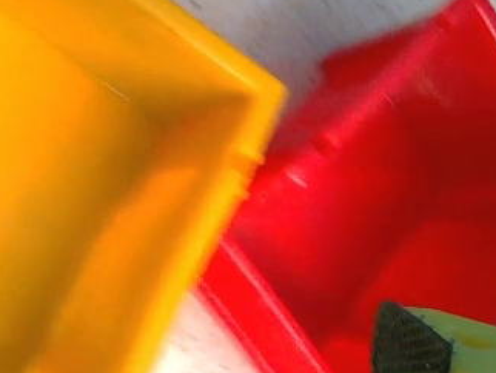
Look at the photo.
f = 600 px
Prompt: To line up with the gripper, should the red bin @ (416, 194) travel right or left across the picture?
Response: Left.

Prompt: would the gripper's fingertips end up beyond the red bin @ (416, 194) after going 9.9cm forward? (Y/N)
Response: N.

